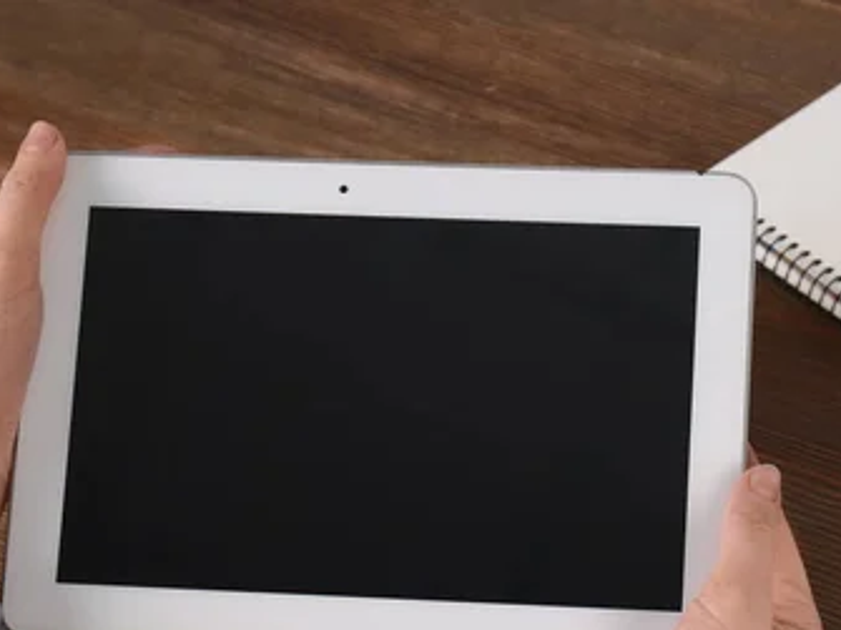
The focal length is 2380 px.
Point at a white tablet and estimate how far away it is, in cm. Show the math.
Position in the image: (380, 405)
Endpoints: (26, 427), (749, 375)
Span in pixels = √((749 − 26)² + (427 − 375)²) = 725 px
Physical span ≈ 23.6 cm
Distance = focal length × physical span ÷ span in pixels = 2380 × 23.6 ÷ 725 = 77.5 cm
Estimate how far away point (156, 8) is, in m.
0.95
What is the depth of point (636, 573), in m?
0.76
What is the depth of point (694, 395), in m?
0.77
